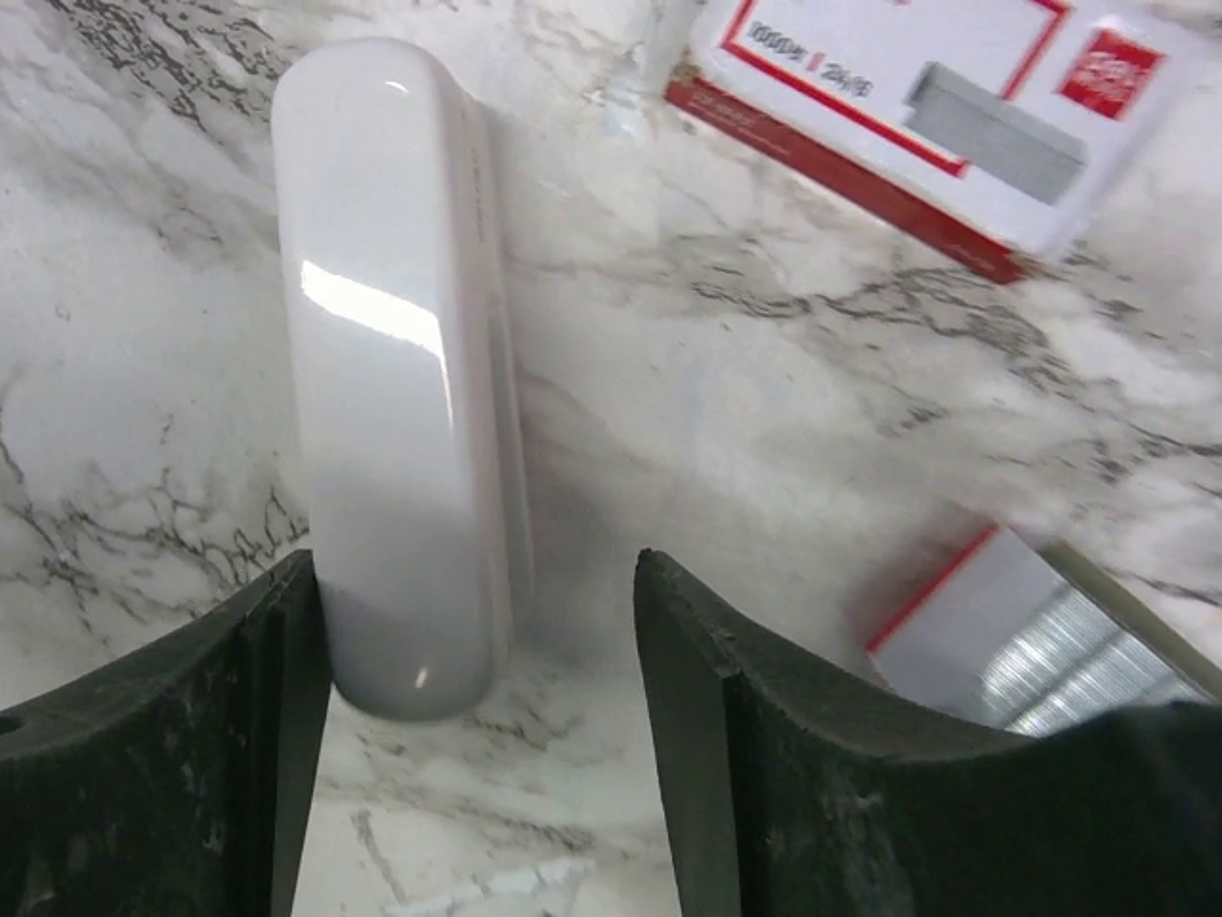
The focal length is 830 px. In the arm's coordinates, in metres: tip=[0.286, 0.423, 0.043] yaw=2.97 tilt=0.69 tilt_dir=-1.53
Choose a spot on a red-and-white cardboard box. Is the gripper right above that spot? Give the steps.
Red-and-white cardboard box: at (965, 109)
Going straight down, the gripper lands at: (483, 568)
Error right in the picture ~ 0.075 m
Error up in the picture ~ 0.076 m
Picture right, in the arm's axes = (cos(yaw), sin(yaw)) = (cos(2.97), sin(2.97)) = (-0.985, 0.171)
Picture up, in the arm's axes = (-sin(yaw), cos(yaw)) = (-0.171, -0.985)
Move = error right * picture right + error up * picture up = 0.075 * (-0.985, 0.171) + 0.076 * (-0.171, -0.985) = (-0.087, -0.062) m
Target = tip + move = (0.286, 0.423) + (-0.087, -0.062) = (0.199, 0.361) m
Length of the move = sqrt((-0.087)**2 + (-0.062)**2) = 0.107 m
Lined up (within 0.02 m)? 0.107 >= 0.02, so no
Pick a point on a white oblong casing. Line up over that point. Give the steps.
White oblong casing: at (386, 195)
Going straight down, the gripper lands at: (483, 568)
Error right in the picture ~ -0.008 m
Error up in the picture ~ 0.063 m
Picture right, in the arm's axes = (cos(yaw), sin(yaw)) = (cos(2.97), sin(2.97)) = (-0.985, 0.171)
Picture up, in the arm's axes = (-sin(yaw), cos(yaw)) = (-0.171, -0.985)
Move = error right * picture right + error up * picture up = -0.008 * (-0.985, 0.171) + 0.063 * (-0.171, -0.985) = (-0.003, -0.063) m
Target = tip + move = (0.286, 0.423) + (-0.003, -0.063) = (0.283, 0.360) m
Length of the move = sqrt((-0.003)**2 + (-0.063)**2) = 0.063 m
Lined up already (within 0.02 m)? 0.063 >= 0.02, so no
